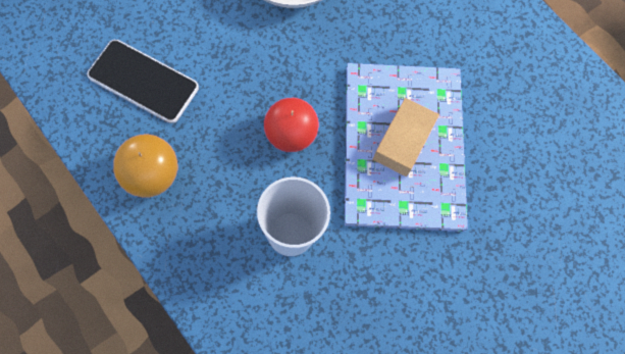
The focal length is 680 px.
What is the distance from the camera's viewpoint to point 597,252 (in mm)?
921

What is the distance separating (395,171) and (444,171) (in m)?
0.07

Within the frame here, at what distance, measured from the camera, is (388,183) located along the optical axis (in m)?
0.92

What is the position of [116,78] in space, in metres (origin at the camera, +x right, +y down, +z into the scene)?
(-0.277, -0.140, 0.949)

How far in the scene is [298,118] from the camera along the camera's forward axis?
88.2cm

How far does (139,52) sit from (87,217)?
2.271ft

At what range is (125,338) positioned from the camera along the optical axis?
1.46 meters

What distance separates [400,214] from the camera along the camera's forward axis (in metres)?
0.91

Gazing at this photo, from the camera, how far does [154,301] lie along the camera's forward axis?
1.49 meters

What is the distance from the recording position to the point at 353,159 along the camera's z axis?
92.6cm

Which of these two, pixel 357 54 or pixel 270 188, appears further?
pixel 357 54

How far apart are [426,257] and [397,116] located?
0.19 m

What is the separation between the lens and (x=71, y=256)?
1510mm

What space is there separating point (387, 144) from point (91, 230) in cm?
88.9

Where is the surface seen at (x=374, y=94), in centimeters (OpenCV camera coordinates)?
(8.7, -11.6, 95.9)

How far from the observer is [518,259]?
2.987ft

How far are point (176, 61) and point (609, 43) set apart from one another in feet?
4.13

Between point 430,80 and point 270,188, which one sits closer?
point 270,188

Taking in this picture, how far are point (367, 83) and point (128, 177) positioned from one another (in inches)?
14.02

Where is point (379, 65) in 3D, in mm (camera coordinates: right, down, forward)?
(96, -159, 974)
